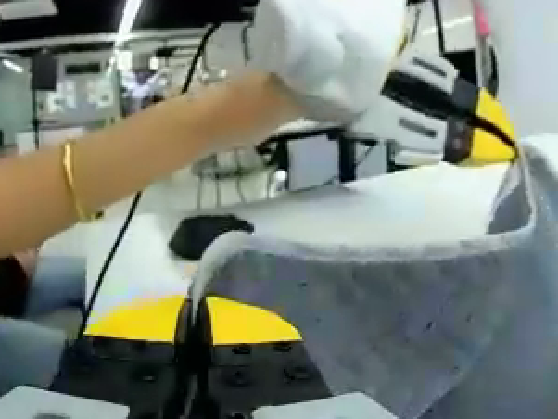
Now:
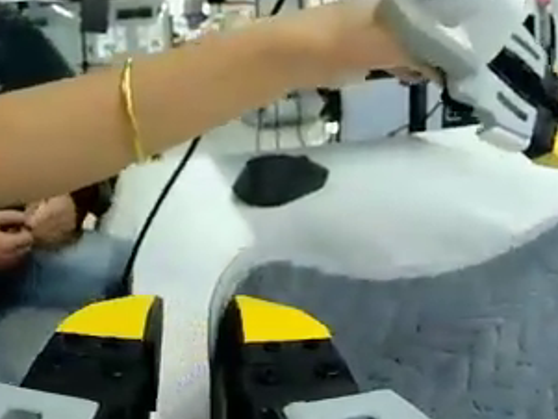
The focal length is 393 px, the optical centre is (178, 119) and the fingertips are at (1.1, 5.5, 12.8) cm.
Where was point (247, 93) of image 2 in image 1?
[171, 157]
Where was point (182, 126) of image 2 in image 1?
[116, 191]
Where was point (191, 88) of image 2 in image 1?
[122, 157]
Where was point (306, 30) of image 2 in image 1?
[212, 101]
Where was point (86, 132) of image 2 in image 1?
[37, 198]
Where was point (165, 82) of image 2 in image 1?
[100, 154]
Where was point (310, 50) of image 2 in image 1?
[220, 116]
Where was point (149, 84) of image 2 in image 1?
[86, 157]
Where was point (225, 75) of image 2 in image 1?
[149, 143]
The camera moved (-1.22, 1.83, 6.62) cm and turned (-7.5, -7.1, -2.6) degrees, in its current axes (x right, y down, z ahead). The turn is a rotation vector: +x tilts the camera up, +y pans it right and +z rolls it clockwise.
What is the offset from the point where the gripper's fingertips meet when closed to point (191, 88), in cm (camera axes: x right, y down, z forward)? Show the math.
In image 1: (122, 157)
Lens distortion: small
With the camera's turn undone = (122, 157) rotated by (7.5, 7.1, 2.6) degrees = (171, 104)
Shift in x = 171 - 191 = -20 px
Pixels from centre = 171 - 178 = -7 px
Depth = (focal length * move right - pixels from centre * move ahead) / shift = (393 * (-1.22) - (-7) * 6.62) / (-20) = (-479.46 - (-46.34)) / (-20) = -433.12 / (-20) = 21.7 cm
Right of the camera = (x - centre x) * depth / focal length = (191 - 178) * 21.7 / 393 = 0.7 cm
Down from the camera = (y - centre y) * depth / focal length = (88 - 119) * 21.7 / 393 = -1.7 cm
From the fingertips = (right, down, depth) - fingertips = (0.7, -1.7, 21.7) - (1.1, 5.5, 12.8) = (-0.4, -7.2, 8.9) cm
Is that point where the fingertips would close? no
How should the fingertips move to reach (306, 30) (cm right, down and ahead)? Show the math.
In image 1: (212, 101)
Lens distortion: too large to triangulate
Depth: about 20.0 cm
Right of the camera: about 6.9 cm
Down from the camera: about -4.8 cm
From the fingertips = (right, down, depth) - fingertips = (6.9, -4.8, 20.0) - (1.1, 5.5, 12.8) = (5.8, -10.3, 7.2) cm
Is that point where the fingertips would close? no
